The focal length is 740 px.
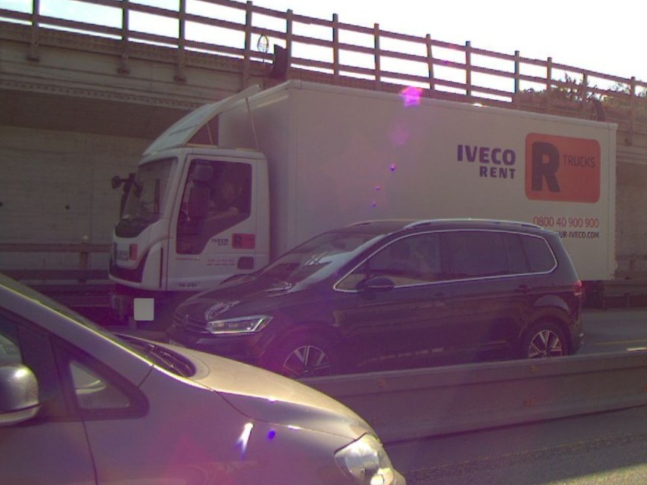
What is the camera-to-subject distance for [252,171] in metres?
10.0

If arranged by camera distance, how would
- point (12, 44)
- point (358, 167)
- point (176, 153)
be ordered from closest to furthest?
point (176, 153), point (358, 167), point (12, 44)

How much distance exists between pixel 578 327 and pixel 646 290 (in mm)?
13114

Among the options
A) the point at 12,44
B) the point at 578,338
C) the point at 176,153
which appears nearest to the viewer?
the point at 578,338

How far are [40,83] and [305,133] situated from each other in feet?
22.2

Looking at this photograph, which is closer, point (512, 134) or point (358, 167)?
point (358, 167)

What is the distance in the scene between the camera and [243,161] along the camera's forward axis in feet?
33.4

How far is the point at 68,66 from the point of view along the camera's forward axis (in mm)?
13973

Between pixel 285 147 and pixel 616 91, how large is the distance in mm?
14888

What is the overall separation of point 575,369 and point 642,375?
963 mm

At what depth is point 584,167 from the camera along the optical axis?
39.1ft

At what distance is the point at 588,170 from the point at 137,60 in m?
8.71

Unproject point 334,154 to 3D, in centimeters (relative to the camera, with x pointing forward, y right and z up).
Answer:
(964, 15, 111)

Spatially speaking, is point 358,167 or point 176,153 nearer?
point 176,153

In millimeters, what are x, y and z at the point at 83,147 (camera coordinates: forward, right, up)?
(15135, -4820, 1844)

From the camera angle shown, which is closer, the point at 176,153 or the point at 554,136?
the point at 176,153

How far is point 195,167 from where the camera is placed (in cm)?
903

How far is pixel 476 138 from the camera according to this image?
35.4ft

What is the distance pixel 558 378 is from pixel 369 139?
179 inches

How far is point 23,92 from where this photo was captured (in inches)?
545

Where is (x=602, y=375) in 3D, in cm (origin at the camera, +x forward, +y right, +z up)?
(658, 251, -115)

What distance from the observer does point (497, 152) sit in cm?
1100

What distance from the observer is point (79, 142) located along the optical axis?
15.1 m
